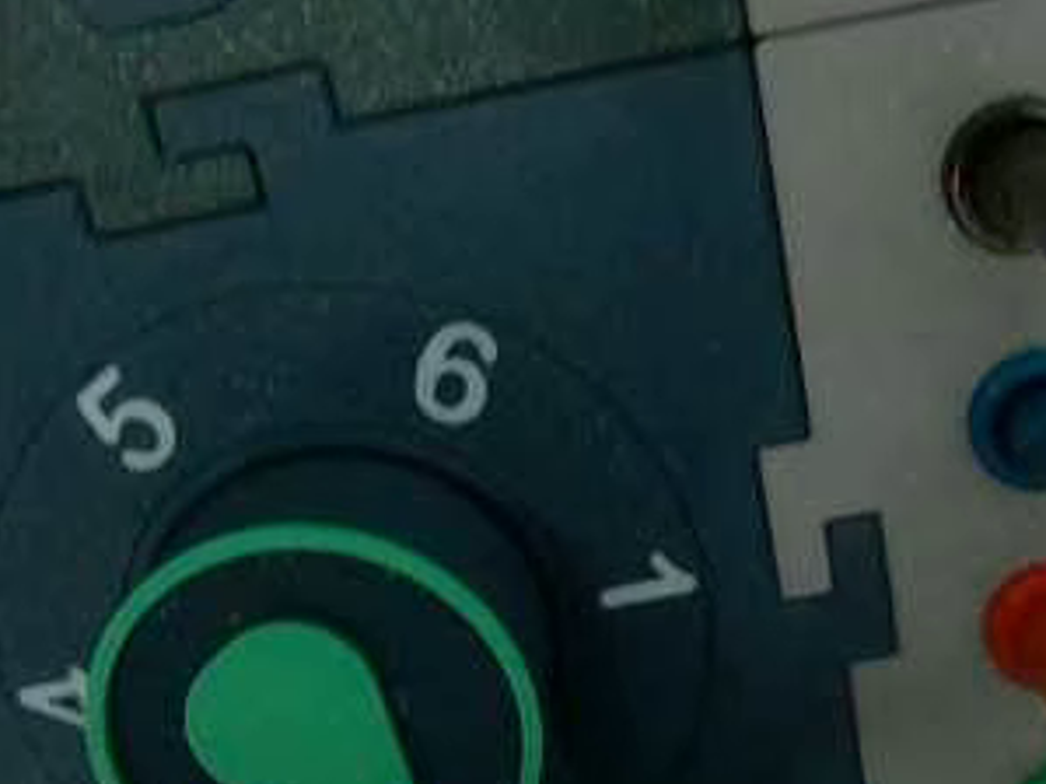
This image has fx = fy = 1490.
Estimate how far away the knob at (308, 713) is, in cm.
13.5
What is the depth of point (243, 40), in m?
0.129
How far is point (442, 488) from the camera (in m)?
0.143
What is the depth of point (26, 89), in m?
0.130
